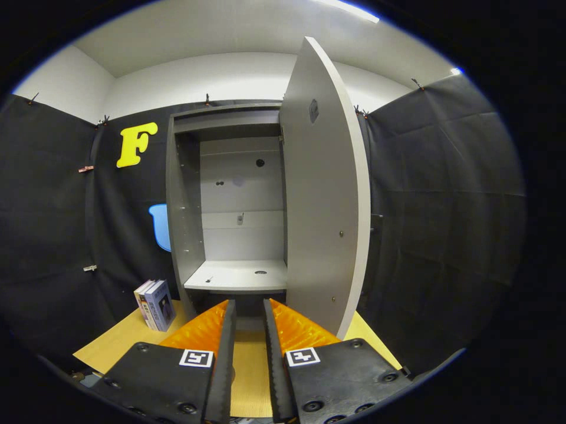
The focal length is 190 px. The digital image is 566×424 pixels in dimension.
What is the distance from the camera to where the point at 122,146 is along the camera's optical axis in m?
0.747

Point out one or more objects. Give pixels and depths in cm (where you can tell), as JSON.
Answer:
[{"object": "strip light", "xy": [348, 9]}, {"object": "square black-and-white marker", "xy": [196, 358], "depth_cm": 5.2}, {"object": "table", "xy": [127, 338], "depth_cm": 38.9}, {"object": "back panel", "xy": [240, 188], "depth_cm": 76.8}, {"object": "shoe cabinet", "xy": [180, 194], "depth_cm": 52.8}]

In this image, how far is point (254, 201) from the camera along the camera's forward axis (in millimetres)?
778

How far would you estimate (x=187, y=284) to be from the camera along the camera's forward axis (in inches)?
18.92

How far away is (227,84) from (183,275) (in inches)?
48.45

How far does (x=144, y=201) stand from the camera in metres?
0.789

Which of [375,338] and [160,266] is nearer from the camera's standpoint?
[375,338]

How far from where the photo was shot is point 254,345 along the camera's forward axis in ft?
1.731

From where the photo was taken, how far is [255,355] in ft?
1.534

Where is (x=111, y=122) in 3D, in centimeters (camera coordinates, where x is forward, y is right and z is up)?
(71.6, -103.6, 69.2)

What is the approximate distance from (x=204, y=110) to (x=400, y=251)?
109.9cm

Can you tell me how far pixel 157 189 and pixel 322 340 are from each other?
988 mm

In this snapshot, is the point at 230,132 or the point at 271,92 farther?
the point at 271,92

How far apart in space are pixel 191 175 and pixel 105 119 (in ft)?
3.248

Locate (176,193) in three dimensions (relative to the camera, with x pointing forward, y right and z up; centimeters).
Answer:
(49.6, -30.5, 6.5)

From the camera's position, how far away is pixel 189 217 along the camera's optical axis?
0.596 metres

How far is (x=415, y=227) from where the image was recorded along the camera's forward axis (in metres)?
0.783
